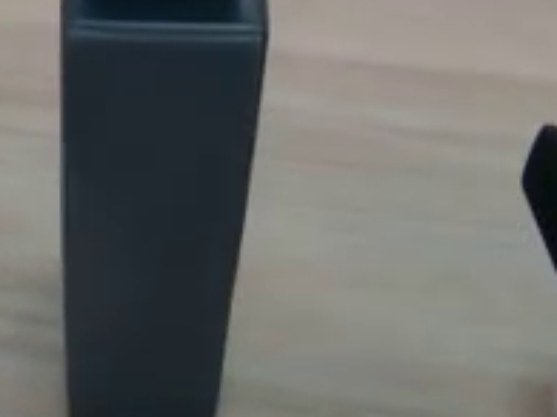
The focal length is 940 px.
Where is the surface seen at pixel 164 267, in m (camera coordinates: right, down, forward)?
(-0.023, 0.012, 0.182)

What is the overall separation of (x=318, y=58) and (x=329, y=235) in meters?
0.10

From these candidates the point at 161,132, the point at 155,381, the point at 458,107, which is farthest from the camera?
the point at 458,107

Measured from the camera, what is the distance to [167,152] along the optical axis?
164 millimetres

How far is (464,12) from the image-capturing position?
383 millimetres

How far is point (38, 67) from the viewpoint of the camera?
1.067ft

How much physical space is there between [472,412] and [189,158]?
107 mm

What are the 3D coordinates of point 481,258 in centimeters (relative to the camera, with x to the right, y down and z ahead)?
(5.4, 1.4, 27.5)

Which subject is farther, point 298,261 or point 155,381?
point 298,261

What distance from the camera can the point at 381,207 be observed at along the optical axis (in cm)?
28.6

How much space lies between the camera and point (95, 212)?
0.560ft

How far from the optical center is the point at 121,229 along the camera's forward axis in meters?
0.17

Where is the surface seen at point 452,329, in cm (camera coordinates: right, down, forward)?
(4.3, 3.1, 25.3)

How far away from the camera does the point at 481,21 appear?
0.38 metres

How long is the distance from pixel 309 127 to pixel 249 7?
0.515 feet

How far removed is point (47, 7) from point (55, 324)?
16.7 centimetres

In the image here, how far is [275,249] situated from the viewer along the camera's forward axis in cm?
26.7

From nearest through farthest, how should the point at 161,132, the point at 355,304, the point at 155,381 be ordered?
the point at 161,132 < the point at 155,381 < the point at 355,304

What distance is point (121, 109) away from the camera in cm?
15.7

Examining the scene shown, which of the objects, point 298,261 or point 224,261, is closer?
point 224,261

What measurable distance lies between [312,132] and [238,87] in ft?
0.51

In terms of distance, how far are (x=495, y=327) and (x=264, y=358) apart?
0.203 ft

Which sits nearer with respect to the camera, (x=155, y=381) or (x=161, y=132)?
(x=161, y=132)
